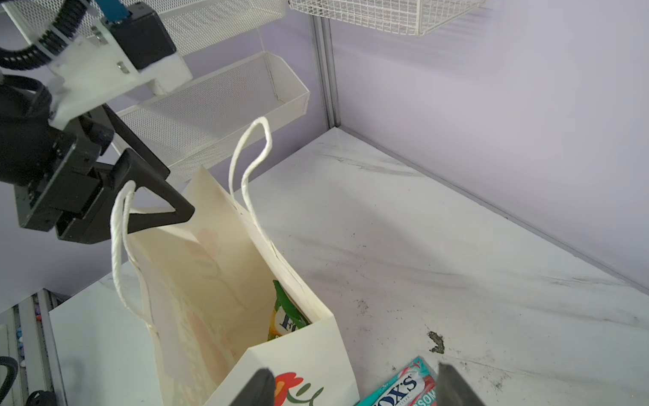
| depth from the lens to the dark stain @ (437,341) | 40.2 centimeters. |
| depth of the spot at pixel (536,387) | 34.2 centimeters. |
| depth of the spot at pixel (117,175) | 21.1 centimeters. |
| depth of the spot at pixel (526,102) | 42.5 centimeters. |
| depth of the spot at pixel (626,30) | 30.4 centimeters. |
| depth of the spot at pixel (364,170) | 67.9 centimeters. |
